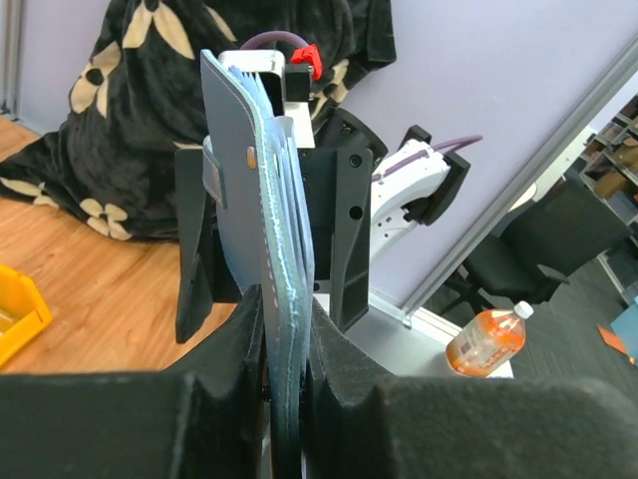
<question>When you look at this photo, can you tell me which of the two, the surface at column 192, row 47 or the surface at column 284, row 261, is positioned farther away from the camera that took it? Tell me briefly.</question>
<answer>That's the surface at column 192, row 47.</answer>
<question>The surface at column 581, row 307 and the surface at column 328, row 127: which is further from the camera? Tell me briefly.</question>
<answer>It would be the surface at column 581, row 307.</answer>
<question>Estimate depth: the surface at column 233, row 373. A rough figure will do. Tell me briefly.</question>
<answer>Estimated at 77 millimeters.</answer>
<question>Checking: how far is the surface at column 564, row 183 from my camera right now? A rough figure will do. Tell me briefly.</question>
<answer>The surface at column 564, row 183 sits about 2723 millimeters away.</answer>
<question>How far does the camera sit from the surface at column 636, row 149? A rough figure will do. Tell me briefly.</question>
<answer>I'd say 5297 millimeters.</answer>
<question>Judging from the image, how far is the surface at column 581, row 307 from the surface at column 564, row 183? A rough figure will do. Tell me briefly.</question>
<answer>They're about 1629 millimeters apart.</answer>
